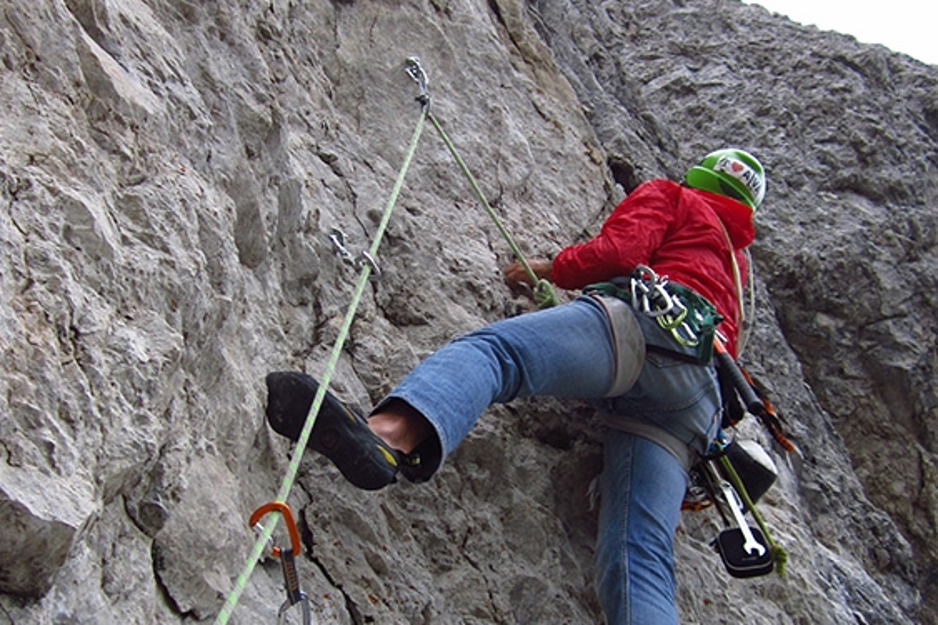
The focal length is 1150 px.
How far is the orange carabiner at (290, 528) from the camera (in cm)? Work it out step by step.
Edges: (249, 517), (300, 551)
True size: about 13.8 cm
Size in the image = sqrt((300 - 249)^2 + (551 - 517)^2) = 61 px
Depth = focal length * true size / size in the image = 1150 * 13.8 / 61 = 260.2 cm
